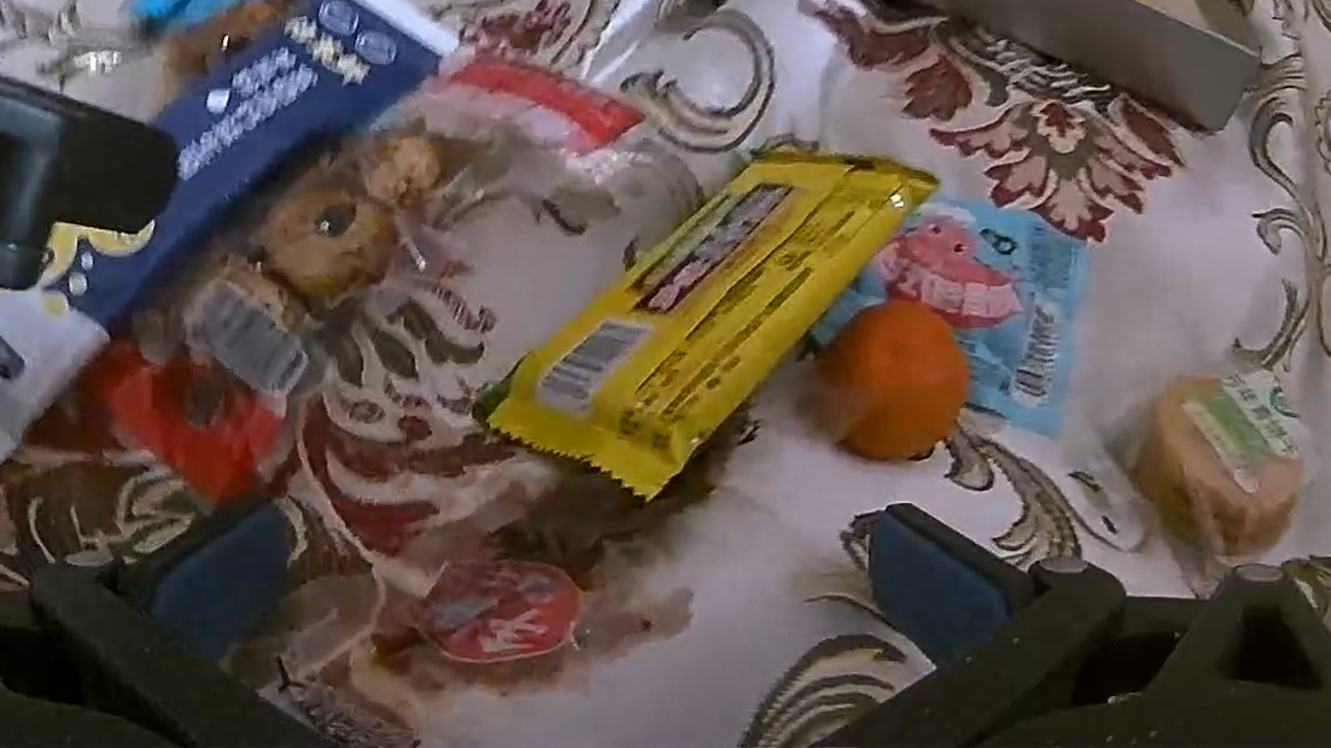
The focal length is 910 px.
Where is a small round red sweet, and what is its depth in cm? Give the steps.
Pixel: (501, 614)
Edge pixels: (414, 612), (581, 612)
Size in the image = 581 - 414 = 167 px
Real size ≈ 2.7 cm
Distance from the camera = focal length · real size / size in the image = 910 · 2.7 / 167 = 14.7 cm
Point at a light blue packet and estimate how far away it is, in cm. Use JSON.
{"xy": [1008, 294], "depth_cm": 22.7}
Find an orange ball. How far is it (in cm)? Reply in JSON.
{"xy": [900, 363], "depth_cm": 19.4}
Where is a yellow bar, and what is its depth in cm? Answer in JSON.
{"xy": [707, 301], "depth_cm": 19.0}
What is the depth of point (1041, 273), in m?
0.231
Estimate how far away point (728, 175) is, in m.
0.244
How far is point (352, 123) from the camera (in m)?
0.225
